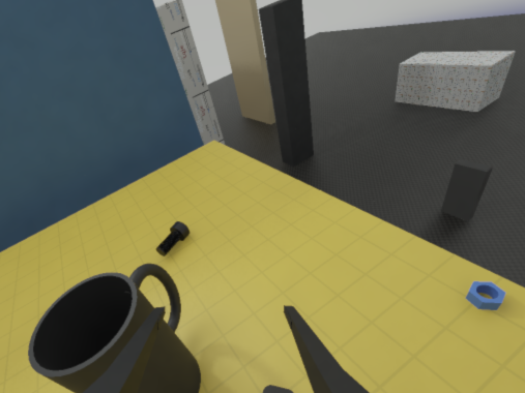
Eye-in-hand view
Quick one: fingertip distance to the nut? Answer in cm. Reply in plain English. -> 21.5 cm, roughly.
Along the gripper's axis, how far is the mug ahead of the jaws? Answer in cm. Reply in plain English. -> That'd be 4.2 cm.
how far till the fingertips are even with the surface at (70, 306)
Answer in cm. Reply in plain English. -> Something like 2.9 cm.
